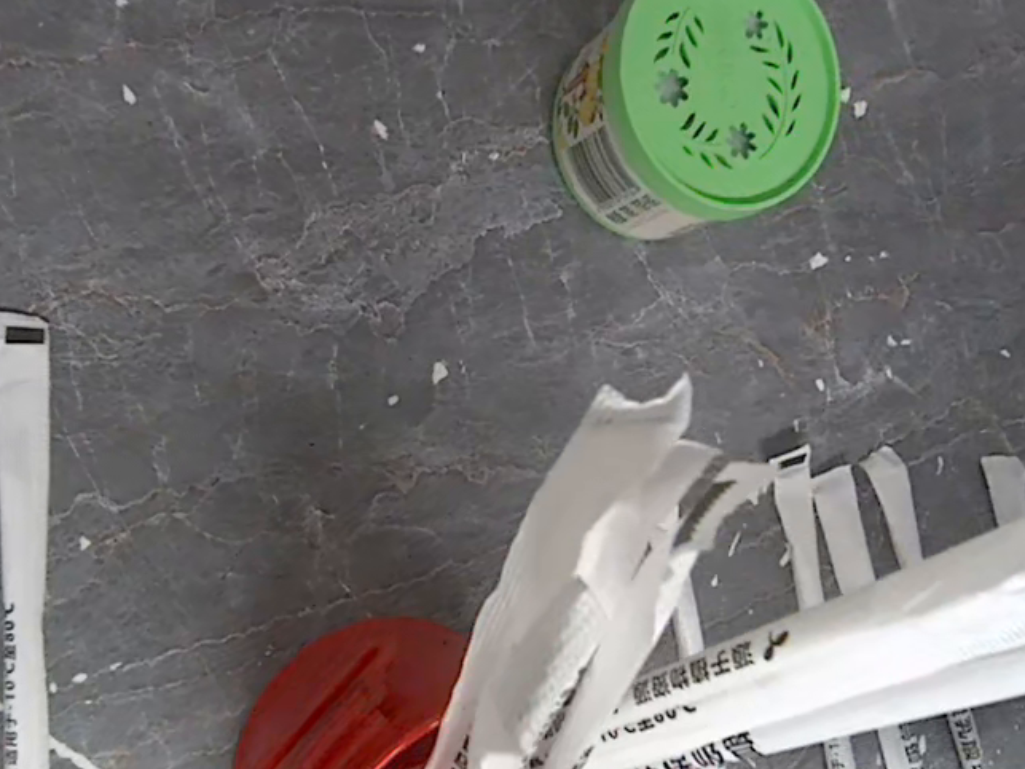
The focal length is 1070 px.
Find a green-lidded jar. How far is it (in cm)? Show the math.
Pixel: (691, 122)
Edge pixels: (613, 17), (792, 195)
Span in the image = √((792 - 613)² + (195 - 17)²) = 252 px
Actual span ≈ 6.7 cm
Distance from the camera = focal length × actual span / span in the image = 1070 × 6.7 / 252 = 28.4 cm
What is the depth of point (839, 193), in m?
0.359
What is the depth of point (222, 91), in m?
0.305
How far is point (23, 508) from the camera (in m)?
0.287
